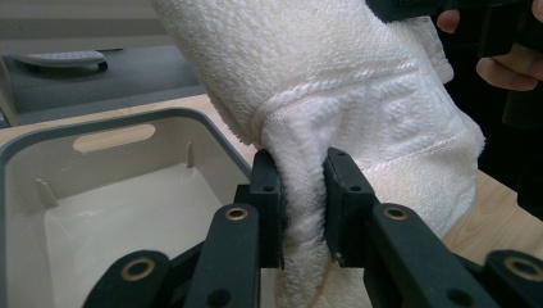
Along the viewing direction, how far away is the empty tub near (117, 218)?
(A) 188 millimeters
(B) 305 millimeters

(B) 305 millimeters

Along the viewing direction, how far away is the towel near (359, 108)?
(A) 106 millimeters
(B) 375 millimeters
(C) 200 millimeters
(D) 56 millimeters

(A) 106 millimeters

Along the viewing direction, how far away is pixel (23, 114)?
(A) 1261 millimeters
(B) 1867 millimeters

(A) 1261 millimeters

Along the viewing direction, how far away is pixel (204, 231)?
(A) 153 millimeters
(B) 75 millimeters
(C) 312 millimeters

(C) 312 millimeters

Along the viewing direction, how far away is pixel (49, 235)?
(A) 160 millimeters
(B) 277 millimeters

(B) 277 millimeters

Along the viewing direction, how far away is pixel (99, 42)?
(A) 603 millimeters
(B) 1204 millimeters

(B) 1204 millimeters

